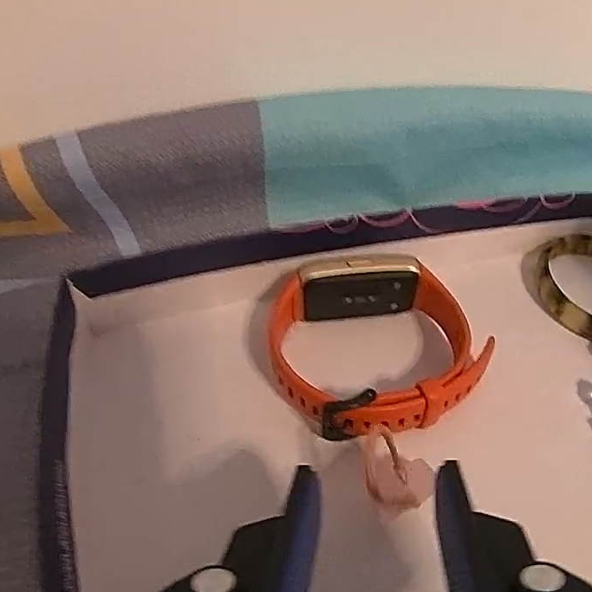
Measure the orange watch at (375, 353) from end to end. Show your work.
Actual span ≈ 6.7 cm
Opposite edges: (297, 270), (437, 419)
Span in the image = √((437 - 297)² + (419 - 270)²) = 204 px
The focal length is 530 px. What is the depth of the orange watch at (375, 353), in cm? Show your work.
Depth = focal length × actual span / span in the image = 530 × 6.7 / 204 = 17.4 cm
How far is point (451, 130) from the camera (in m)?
0.251
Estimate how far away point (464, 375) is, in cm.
16.2
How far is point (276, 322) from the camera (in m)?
0.168
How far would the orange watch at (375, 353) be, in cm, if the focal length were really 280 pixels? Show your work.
Depth = focal length × actual span / span in the image = 280 × 6.7 / 204 = 9.2 cm
